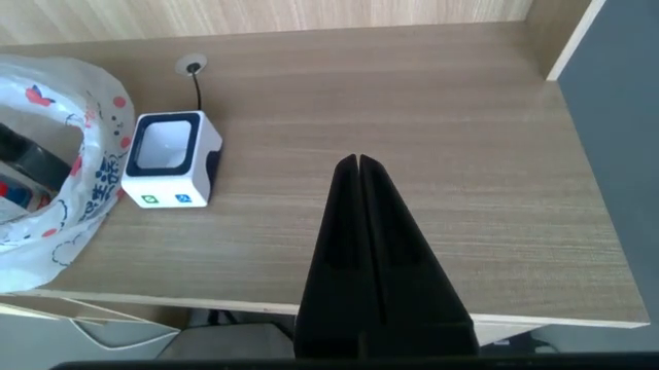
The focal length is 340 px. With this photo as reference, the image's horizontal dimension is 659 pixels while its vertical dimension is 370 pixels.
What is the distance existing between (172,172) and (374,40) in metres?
0.396

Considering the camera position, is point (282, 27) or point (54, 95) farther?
point (282, 27)

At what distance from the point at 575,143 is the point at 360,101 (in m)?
0.293

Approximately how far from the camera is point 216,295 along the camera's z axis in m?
0.380

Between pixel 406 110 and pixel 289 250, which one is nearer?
pixel 289 250

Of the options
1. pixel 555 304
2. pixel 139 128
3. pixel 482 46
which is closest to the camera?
pixel 555 304

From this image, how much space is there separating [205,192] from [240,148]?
9.0cm

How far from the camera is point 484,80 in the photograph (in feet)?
1.668

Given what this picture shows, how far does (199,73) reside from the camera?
58.5 cm

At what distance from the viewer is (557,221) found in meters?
0.388

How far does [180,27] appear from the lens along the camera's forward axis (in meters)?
0.623

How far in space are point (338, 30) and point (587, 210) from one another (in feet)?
1.540

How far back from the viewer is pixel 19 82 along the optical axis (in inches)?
15.52

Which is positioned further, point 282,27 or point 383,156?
point 282,27

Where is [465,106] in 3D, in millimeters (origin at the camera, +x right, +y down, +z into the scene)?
(199, -114, 486)

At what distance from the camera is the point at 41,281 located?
38.2cm

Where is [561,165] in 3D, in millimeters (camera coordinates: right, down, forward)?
(295, -24, 424)

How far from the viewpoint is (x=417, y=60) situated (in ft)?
1.790

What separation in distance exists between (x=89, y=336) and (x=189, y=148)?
103.5 cm

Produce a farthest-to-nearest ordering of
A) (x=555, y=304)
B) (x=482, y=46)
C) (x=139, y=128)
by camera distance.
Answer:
1. (x=482, y=46)
2. (x=139, y=128)
3. (x=555, y=304)

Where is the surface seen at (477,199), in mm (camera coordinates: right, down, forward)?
(181, 19, 411)

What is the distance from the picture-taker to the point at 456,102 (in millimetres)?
491

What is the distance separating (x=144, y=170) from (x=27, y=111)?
16.8 cm
